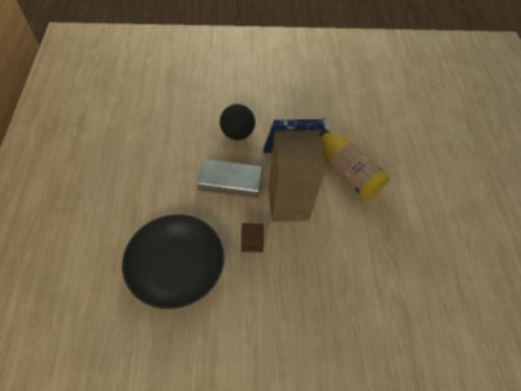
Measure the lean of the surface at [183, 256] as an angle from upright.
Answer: ~90°.
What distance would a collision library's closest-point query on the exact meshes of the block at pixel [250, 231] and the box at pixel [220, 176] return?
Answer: ~66 mm.
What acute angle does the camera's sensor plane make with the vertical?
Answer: ~58°.
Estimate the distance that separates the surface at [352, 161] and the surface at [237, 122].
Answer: ~212 mm.
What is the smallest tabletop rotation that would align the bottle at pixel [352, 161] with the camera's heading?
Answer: ~41°.
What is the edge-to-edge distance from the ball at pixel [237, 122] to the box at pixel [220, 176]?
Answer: ~53 mm.
